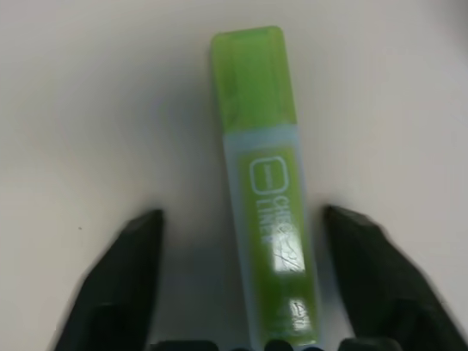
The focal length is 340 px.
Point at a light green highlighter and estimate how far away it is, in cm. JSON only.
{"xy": [250, 64], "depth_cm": 11.7}
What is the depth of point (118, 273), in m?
0.083
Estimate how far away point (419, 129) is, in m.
0.121
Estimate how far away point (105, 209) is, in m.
0.127
